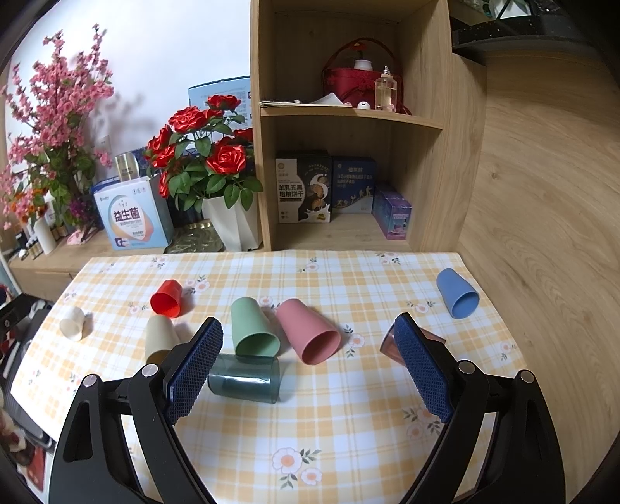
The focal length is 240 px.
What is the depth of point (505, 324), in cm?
38.5
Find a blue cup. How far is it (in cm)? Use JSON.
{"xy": [457, 296], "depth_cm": 40.0}
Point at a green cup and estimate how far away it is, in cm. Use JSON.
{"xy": [250, 315], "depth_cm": 36.6}
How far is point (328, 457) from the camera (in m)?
0.233
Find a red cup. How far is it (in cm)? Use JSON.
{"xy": [315, 335], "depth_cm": 32.7}
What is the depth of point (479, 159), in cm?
45.6
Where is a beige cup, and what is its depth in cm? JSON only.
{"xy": [160, 336], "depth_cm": 31.7}
